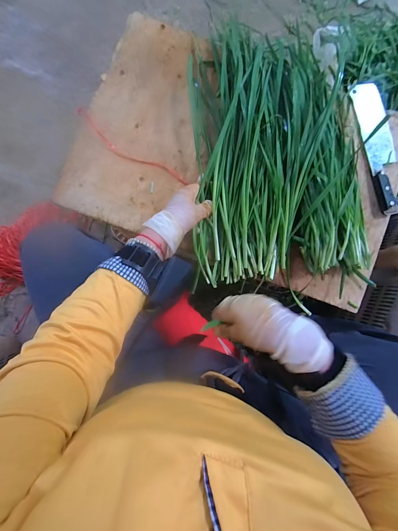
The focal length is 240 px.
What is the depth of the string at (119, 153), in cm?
43.6
